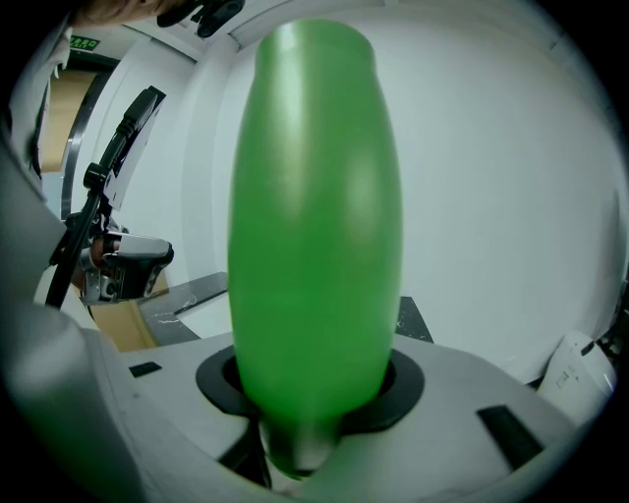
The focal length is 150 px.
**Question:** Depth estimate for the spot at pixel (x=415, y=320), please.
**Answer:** 32.6cm

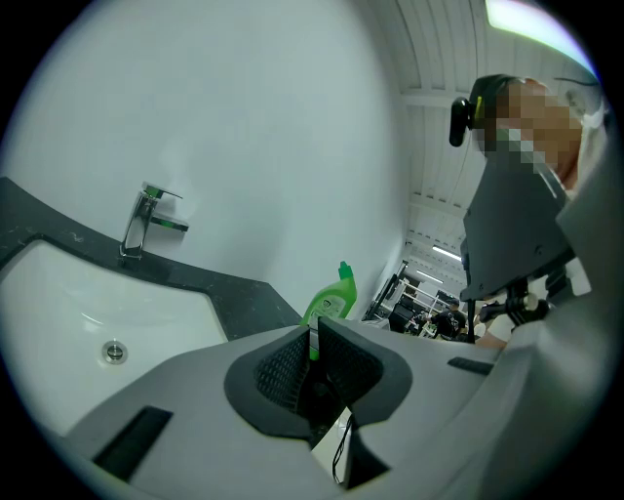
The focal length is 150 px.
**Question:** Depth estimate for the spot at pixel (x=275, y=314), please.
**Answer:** 40.8cm

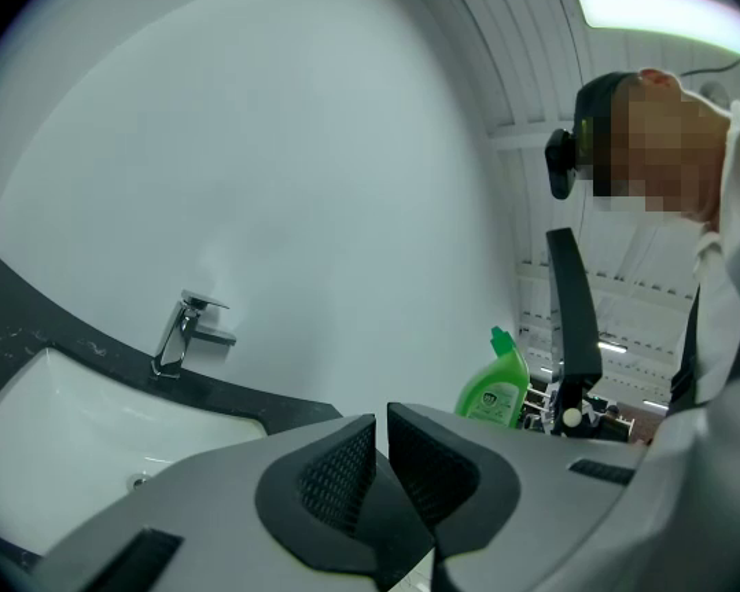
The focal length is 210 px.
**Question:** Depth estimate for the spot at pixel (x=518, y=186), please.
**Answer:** 148.6cm

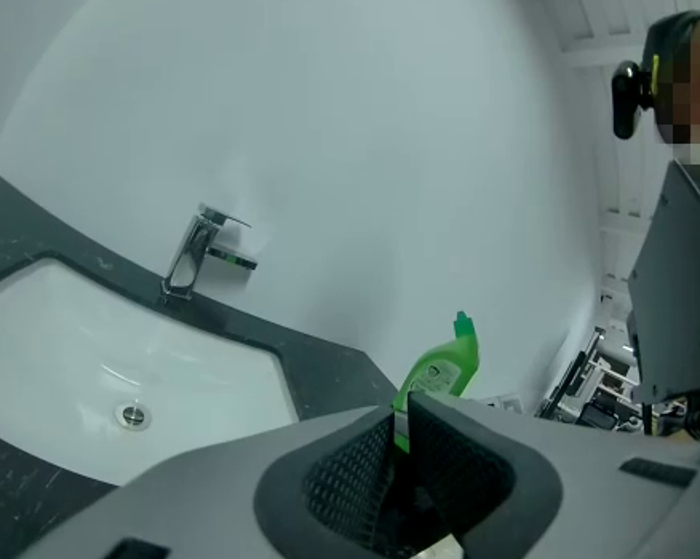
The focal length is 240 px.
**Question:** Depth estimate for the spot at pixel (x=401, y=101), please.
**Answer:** 51.9cm

